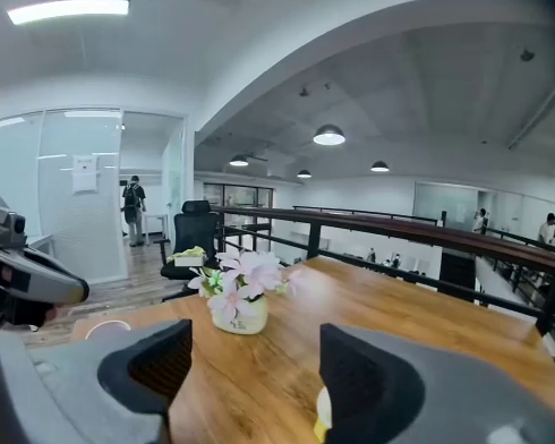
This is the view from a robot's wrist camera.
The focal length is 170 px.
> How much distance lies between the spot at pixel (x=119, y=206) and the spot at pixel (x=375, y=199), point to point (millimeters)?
Roughly 6328 mm in a straight line.
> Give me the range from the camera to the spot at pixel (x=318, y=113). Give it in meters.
Looks like 4.00 m.
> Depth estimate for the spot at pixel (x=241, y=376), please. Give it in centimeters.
The depth is 21 cm.
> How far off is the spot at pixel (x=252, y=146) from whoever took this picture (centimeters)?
I'd estimate 546 cm.
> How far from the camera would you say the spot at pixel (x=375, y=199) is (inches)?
208 in or so.
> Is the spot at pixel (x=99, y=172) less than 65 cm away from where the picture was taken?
nope
